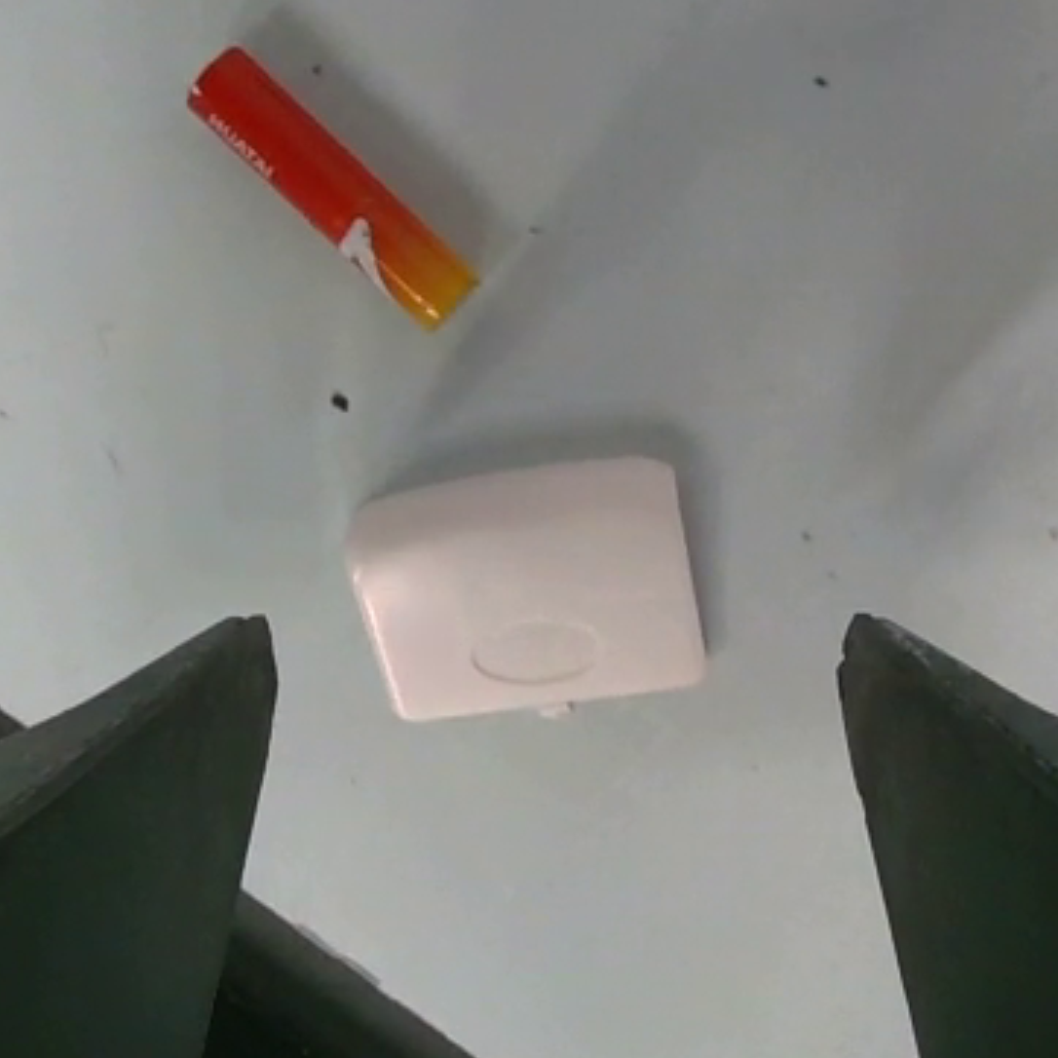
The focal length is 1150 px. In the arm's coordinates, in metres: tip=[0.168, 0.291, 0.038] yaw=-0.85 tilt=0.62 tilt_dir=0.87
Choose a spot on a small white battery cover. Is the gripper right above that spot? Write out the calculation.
Small white battery cover: pixel (530, 588)
Spot straight below the gripper: (571, 582)
Error right in the picture ~ -0.006 m
Error up in the picture ~ -0.001 m
Picture right, in the arm's axes = (cos(yaw), sin(yaw)) = (cos(-0.85), sin(-0.85)) = (0.660, -0.751)
Picture up, in the arm's axes = (-sin(yaw), cos(yaw)) = (0.751, 0.660)
Move = error right * picture right + error up * picture up = -0.006 * (0.660, -0.751) + (-0.001) * (0.751, 0.660) = (-0.005, 0.004) m
Target = tip + move = (0.168, 0.291) + (-0.005, 0.004) = (0.163, 0.295) m
Distance to move = sqrt((-0.005)**2 + 0.004**2) = 0.006 m
Lined up (within 0.02 m)? 0.006 < 0.02, so yes
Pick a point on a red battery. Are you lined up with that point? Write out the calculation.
Red battery: pixel (331, 185)
Spot straight below the gripper: (571, 582)
Error right in the picture ~ -0.031 m
Error up in the picture ~ 0.058 m
Picture right, in the arm's axes = (cos(yaw), sin(yaw)) = (cos(-0.85), sin(-0.85)) = (0.660, -0.751)
Picture up, in the arm's axes = (-sin(yaw), cos(yaw)) = (0.751, 0.660)
Move = error right * picture right + error up * picture up = -0.031 * (0.660, -0.751) + 0.058 * (0.751, 0.660) = (0.023, 0.062) m
Target = tip + move = (0.168, 0.291) + (0.023, 0.062) = (0.191, 0.353) m
Distance to move = sqrt(0.023**2 + 0.062**2) = 0.066 m
Lined up (within 0.02 m)? 0.066 >= 0.02, so no
